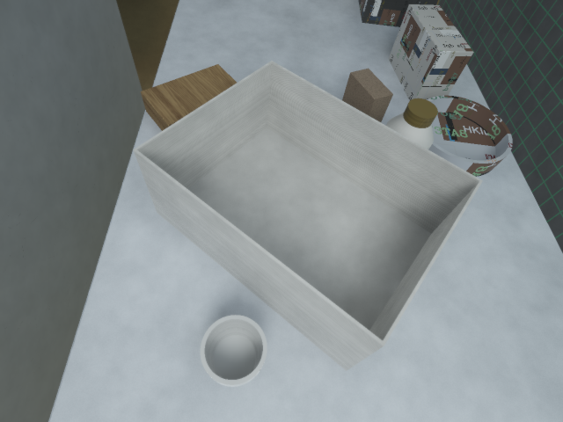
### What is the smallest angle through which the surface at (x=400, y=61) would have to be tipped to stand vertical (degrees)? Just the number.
0

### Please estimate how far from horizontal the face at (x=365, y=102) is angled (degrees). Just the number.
90

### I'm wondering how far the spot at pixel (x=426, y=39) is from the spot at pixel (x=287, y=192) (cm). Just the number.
29.1

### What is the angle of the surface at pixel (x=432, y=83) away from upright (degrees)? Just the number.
0

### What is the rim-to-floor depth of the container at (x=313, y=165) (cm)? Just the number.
9.5

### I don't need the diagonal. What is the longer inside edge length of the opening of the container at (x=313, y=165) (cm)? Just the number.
24.2

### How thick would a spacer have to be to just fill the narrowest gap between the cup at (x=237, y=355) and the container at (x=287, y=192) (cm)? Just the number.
2.8

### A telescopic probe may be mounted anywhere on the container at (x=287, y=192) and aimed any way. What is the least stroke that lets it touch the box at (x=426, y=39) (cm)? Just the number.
18.5

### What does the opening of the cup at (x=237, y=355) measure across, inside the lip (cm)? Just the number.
4.5

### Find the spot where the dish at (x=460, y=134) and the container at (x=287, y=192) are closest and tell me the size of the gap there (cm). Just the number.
9.6

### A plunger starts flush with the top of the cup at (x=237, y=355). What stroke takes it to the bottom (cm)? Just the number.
3.5

